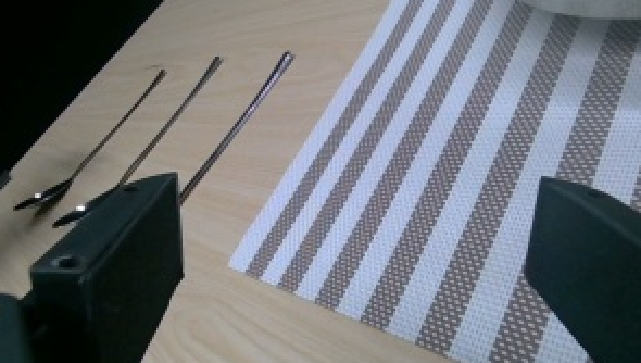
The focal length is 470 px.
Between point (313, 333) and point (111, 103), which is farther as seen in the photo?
point (111, 103)

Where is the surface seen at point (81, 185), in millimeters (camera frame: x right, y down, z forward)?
(-207, 4, 402)

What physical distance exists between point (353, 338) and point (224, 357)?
2.32 inches

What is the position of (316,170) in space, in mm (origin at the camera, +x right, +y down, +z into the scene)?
(-2, -5, 230)

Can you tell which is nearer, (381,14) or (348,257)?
(348,257)

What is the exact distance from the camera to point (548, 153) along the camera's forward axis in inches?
6.47

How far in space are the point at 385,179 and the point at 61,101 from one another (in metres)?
1.15

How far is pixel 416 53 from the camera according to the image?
244 millimetres

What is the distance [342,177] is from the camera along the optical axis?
0.22 metres

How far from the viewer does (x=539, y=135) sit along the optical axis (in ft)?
0.56

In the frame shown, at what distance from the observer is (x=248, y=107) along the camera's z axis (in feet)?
1.02

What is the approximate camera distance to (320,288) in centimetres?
18.5

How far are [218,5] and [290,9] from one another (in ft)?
0.54

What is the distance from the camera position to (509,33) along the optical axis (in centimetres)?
21.3

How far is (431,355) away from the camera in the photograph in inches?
5.72

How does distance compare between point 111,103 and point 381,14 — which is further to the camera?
point 111,103

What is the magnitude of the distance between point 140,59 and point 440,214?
0.48 meters

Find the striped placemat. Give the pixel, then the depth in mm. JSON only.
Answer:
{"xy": [522, 155], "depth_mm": 169}
